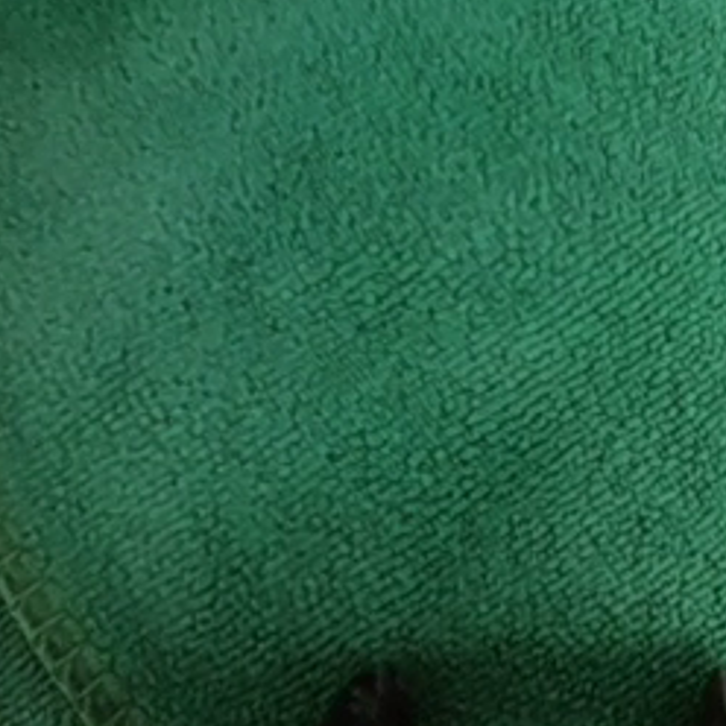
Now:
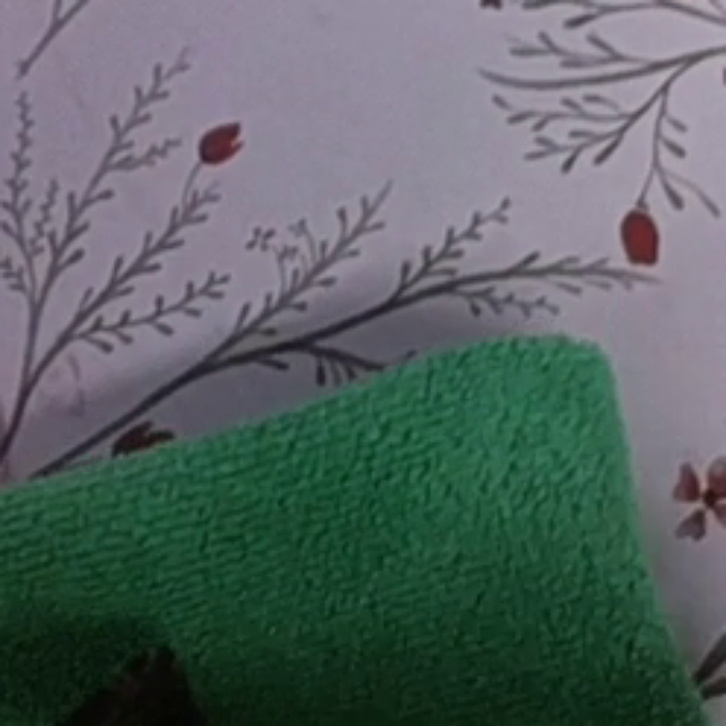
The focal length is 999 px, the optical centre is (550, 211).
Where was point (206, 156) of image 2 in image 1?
out of view
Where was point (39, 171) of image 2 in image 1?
out of view
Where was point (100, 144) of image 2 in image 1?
out of view
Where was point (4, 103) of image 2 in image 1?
out of view
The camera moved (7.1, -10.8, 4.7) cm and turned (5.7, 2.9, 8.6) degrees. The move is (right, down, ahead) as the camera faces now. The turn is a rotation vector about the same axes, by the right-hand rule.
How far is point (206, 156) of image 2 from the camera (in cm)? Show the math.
In image 1: out of view, so can't triangulate
Estimated depth: about 13.6 cm
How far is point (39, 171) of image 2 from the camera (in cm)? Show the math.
In image 1: out of view, so can't triangulate
Estimated depth: about 13.0 cm
